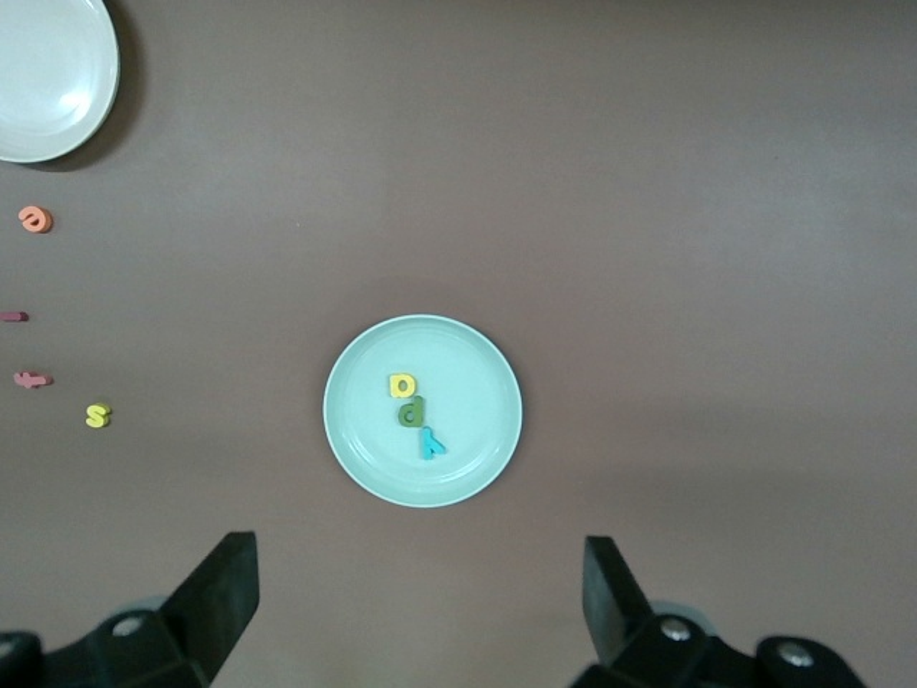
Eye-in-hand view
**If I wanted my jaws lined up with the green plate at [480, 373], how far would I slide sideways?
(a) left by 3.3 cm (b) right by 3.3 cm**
(b)

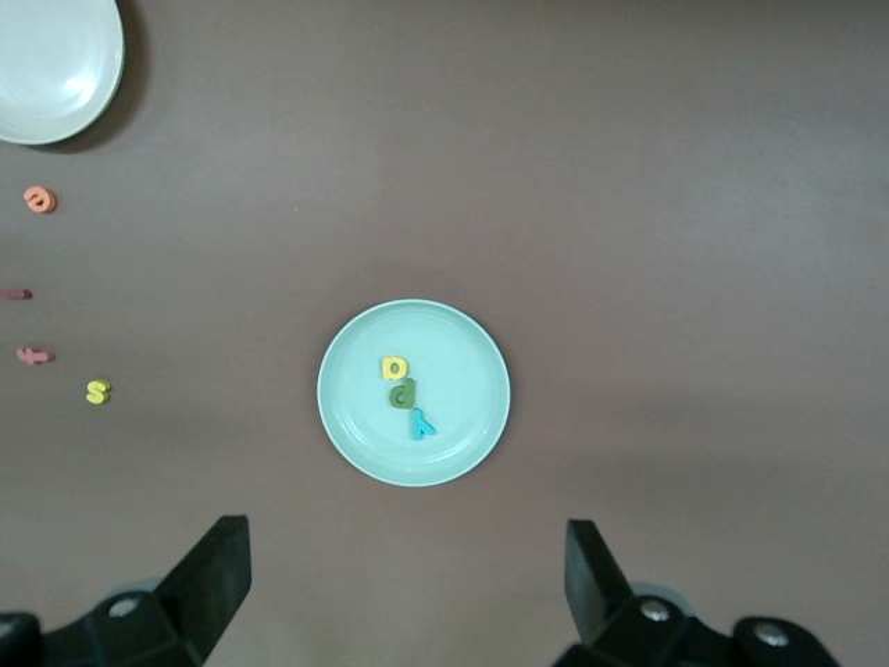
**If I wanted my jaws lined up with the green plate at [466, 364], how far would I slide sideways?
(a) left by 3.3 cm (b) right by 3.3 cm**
(b)

